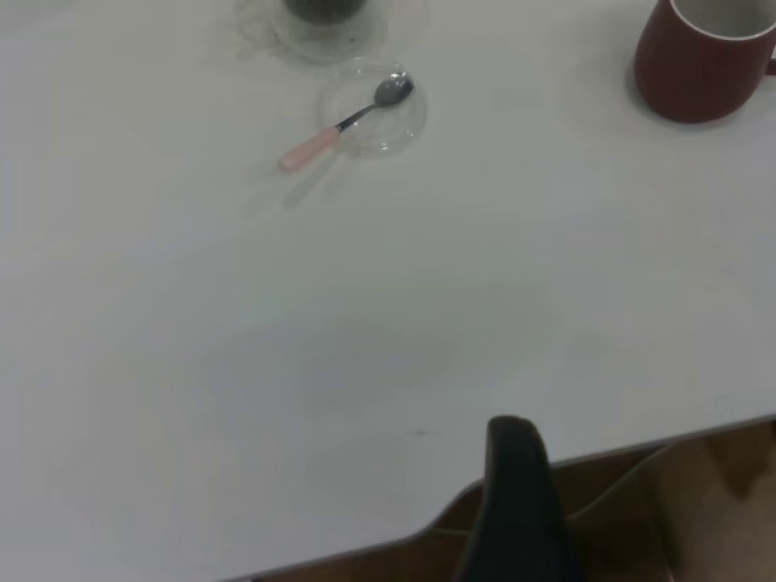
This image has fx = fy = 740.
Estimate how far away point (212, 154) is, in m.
0.57
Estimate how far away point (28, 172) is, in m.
0.57
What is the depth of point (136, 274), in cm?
52.6
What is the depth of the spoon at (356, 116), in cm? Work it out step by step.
Real size ~ 12.5 cm
Edges: (286, 170), (409, 78)
Size in the image = sqrt((409 - 286)**2 + (170 - 78)**2) = 154 px
Distance from the camera = focal length * real size / size in the image = 740 * 12.5 / 154 = 60.1 cm
